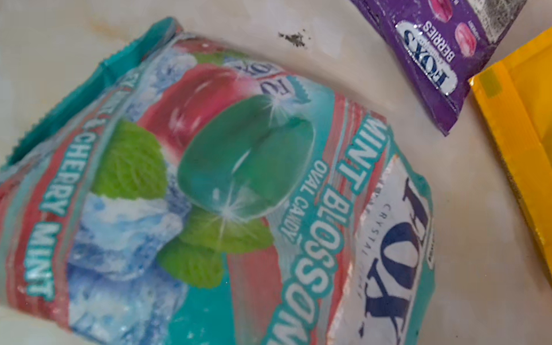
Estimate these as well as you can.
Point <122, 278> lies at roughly four inches from the camera.
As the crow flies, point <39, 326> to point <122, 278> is three inches.
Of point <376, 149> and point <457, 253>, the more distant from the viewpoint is point <457, 253>.
